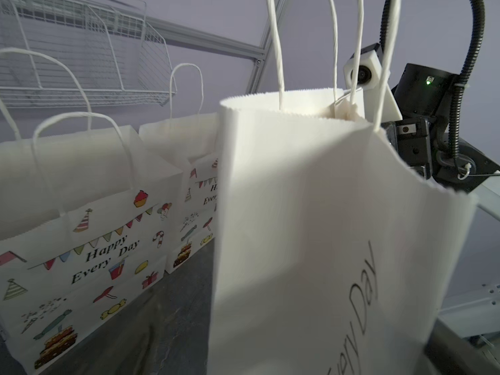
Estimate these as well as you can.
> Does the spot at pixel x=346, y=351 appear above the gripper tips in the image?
no
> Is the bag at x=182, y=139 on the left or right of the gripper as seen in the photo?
left
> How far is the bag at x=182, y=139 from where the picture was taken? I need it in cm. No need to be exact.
45 cm
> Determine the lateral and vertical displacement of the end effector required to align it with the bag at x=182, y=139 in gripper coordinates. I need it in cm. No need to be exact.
17 cm to the left, 6 cm down
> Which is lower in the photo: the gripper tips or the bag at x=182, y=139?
the gripper tips
